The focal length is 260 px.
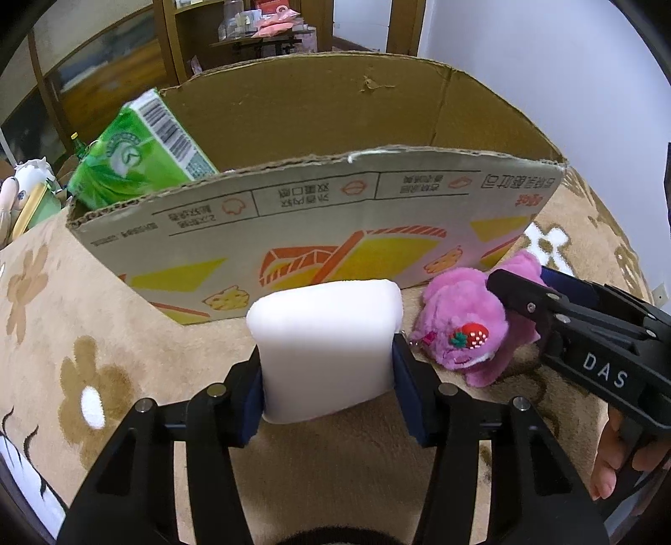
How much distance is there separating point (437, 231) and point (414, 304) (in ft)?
0.204

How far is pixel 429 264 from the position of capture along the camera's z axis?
148 millimetres

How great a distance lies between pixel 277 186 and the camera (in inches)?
3.05

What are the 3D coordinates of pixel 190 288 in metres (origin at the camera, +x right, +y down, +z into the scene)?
(-0.072, 0.007, 0.118)

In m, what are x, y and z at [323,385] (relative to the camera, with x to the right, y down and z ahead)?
(-0.003, 0.044, 0.095)

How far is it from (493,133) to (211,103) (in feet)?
0.709

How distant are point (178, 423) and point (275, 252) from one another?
7.7cm

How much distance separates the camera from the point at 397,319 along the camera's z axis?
11.3 cm

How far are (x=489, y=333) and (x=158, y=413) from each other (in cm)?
14.9

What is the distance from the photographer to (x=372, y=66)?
15.5 centimetres

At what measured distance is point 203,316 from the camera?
0.149 metres

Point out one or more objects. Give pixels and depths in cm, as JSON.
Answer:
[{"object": "green tissue pack", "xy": [138, 155], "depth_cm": 6.1}, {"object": "cardboard box", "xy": [318, 218], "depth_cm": 9.5}, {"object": "bear", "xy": [469, 330], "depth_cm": 11.4}, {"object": "white foam block", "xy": [327, 343], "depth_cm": 9.9}]

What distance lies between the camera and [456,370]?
0.142 meters

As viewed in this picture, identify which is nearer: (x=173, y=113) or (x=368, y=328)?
(x=368, y=328)

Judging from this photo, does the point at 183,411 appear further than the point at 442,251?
No

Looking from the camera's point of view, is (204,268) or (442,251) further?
(442,251)

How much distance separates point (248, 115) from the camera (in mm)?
173

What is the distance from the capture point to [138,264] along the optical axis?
3.61 inches
